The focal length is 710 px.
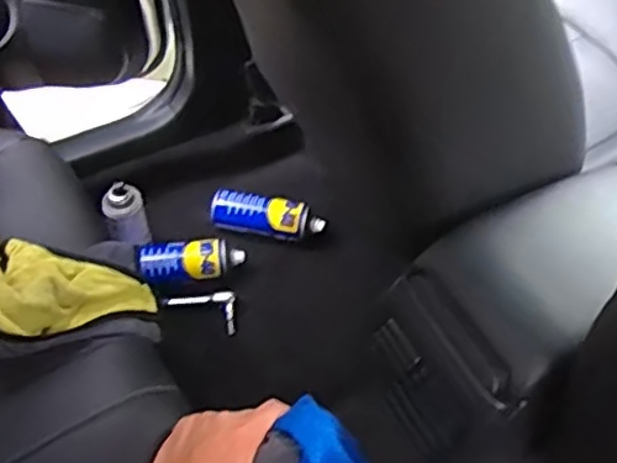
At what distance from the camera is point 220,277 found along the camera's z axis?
1142mm

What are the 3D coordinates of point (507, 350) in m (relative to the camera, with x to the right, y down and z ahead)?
(0.175, 0.104, 0.627)

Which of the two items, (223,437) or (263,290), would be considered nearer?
(223,437)

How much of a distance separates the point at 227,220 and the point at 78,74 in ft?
1.239

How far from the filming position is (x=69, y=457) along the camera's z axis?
2.226 ft

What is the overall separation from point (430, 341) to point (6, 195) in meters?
0.580

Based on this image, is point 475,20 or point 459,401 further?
point 459,401

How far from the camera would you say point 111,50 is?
122.9 centimetres

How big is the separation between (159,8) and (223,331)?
53.9 centimetres

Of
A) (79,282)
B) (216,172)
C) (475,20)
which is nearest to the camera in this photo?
(475,20)

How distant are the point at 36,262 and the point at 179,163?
0.513 meters

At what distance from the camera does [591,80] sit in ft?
3.285

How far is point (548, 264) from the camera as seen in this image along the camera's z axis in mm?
634

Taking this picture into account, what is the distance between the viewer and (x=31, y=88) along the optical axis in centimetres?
117.9

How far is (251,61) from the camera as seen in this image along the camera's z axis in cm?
112.9

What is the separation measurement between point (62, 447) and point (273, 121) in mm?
742

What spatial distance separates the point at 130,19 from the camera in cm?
118.7

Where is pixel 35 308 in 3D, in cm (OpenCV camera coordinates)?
(-27.2, 7.6, 71.0)

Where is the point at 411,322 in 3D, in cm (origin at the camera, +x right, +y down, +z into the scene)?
(10.1, 8.9, 69.6)

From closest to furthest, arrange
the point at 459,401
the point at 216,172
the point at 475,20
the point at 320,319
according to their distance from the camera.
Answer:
1. the point at 475,20
2. the point at 459,401
3. the point at 320,319
4. the point at 216,172

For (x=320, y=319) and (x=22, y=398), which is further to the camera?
(x=320, y=319)

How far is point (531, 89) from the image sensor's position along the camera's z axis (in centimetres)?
63.4

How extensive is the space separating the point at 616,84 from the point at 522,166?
0.404 metres
